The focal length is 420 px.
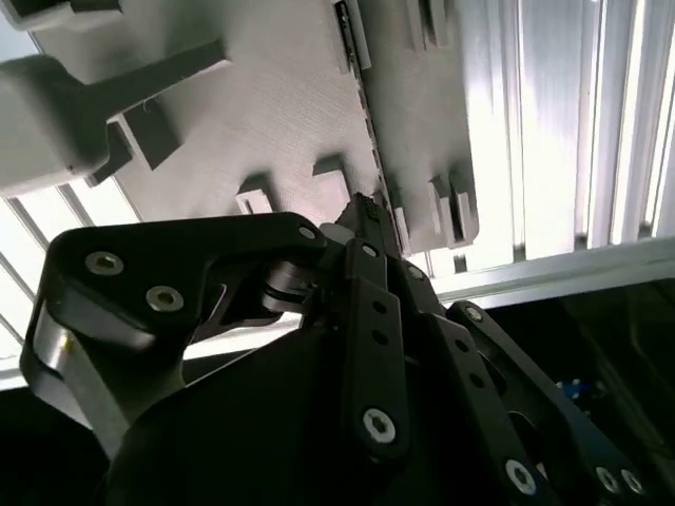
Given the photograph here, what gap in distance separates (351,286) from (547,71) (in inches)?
7.48

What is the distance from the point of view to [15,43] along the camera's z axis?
21.9 cm

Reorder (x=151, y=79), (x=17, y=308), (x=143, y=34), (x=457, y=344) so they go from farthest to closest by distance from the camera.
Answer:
(x=17, y=308)
(x=143, y=34)
(x=151, y=79)
(x=457, y=344)

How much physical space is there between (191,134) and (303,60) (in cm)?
7.6

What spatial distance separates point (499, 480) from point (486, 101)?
0.684 ft

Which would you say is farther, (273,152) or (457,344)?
(273,152)

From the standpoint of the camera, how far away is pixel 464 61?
216 millimetres

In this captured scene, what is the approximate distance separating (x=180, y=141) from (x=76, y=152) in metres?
0.144

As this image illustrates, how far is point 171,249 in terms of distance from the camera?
88 millimetres

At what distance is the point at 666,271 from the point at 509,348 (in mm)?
245

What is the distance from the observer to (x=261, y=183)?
247mm

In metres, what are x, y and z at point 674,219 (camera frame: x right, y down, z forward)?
(0.214, -0.019, 0.262)

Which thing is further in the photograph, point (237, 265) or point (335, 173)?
point (335, 173)

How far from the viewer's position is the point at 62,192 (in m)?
0.267

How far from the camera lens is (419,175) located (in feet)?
0.808

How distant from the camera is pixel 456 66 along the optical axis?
0.214 metres

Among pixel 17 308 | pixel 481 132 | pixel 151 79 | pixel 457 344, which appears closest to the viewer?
pixel 457 344

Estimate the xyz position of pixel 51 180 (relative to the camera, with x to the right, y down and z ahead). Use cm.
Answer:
(-7.2, -1.8, 10.5)

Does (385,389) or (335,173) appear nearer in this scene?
(385,389)

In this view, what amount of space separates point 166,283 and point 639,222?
0.293 meters

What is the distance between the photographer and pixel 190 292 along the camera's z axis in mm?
80

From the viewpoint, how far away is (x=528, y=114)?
0.756 ft

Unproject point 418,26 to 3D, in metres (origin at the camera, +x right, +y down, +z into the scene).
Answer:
(0.036, -0.098, 0.183)
